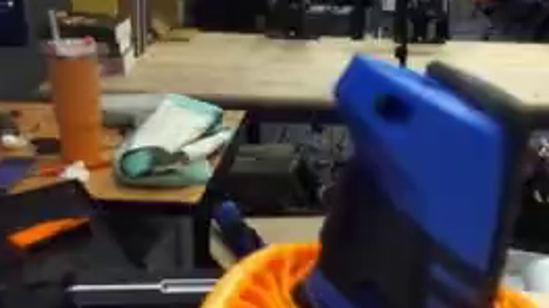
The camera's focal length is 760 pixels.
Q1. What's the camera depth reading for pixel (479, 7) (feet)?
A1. 20.5

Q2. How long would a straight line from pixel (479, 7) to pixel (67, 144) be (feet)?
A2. 16.9

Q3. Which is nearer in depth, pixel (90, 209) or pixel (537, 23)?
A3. pixel (90, 209)

